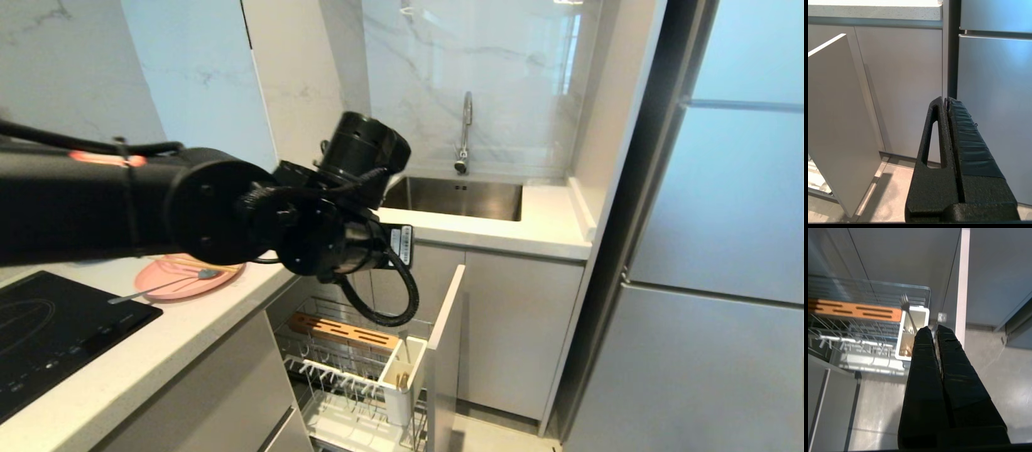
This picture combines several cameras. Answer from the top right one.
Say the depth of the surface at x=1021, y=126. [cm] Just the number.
65.8

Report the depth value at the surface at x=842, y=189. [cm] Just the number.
76.5

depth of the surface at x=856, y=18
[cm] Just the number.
69.6

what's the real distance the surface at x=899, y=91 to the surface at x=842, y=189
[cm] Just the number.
42.1

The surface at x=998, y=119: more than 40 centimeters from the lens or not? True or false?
true

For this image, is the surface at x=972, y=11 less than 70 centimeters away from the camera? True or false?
true

